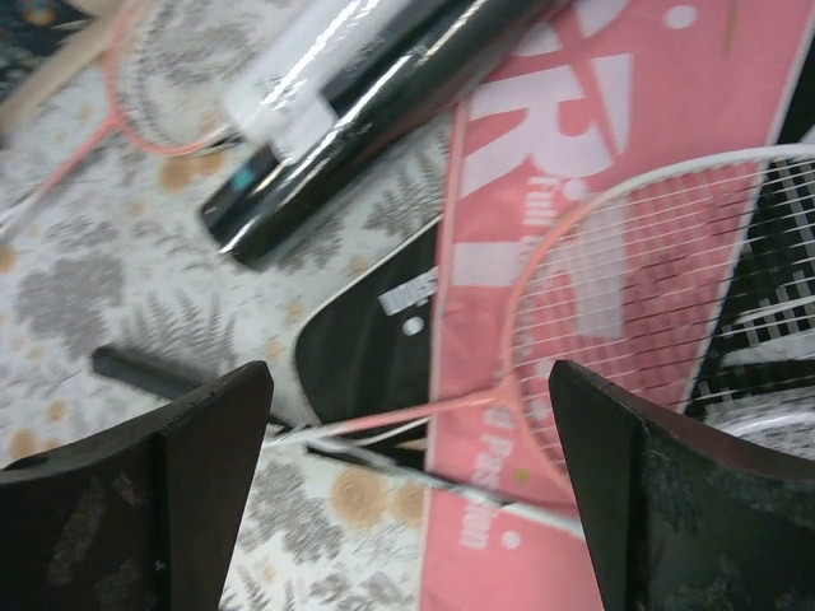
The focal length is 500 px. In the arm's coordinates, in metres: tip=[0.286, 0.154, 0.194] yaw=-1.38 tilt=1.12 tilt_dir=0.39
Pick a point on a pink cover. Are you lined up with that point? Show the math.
Pink cover: at (548, 115)
Where the gripper would land if lowered straight down: (509, 393)
Offset right in the picture ~ 0.033 m
Offset up in the picture ~ 0.169 m
Picture right, in the arm's axes = (cos(yaw), sin(yaw)) = (cos(-1.38), sin(-1.38)) = (0.190, -0.982)
Picture up, in the arm's axes = (-sin(yaw), cos(yaw)) = (0.982, 0.190)
Move = offset right * picture right + offset up * picture up = 0.033 * (0.190, -0.982) + 0.169 * (0.982, 0.190) = (0.172, 0.000) m
Target = tip + move = (0.286, 0.154) + (0.172, 0.000) = (0.458, 0.154) m
Distance to move = sqrt(0.172**2 + 0.000**2) = 0.172 m
Lined up (within 0.02 m)? 0.172 >= 0.02, so no
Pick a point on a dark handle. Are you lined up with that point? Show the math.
Dark handle: at (153, 368)
Where the gripper would land if lowered straight down: (509, 393)
Offset right in the picture ~ -0.284 m
Offset up in the picture ~ 0.026 m
Picture right, in the arm's axes = (cos(yaw), sin(yaw)) = (cos(-1.38), sin(-1.38)) = (0.190, -0.982)
Picture up, in the arm's axes = (-sin(yaw), cos(yaw)) = (0.982, 0.190)
Move = offset right * picture right + offset up * picture up = -0.284 * (0.190, -0.982) + 0.026 * (0.982, 0.190) = (-0.028, 0.284) m
Target = tip + move = (0.286, 0.154) + (-0.028, 0.284) = (0.258, 0.438) m
Distance to move = sqrt((-0.028)**2 + 0.284**2) = 0.285 m
Lined up (within 0.02 m)? 0.285 >= 0.02, so no
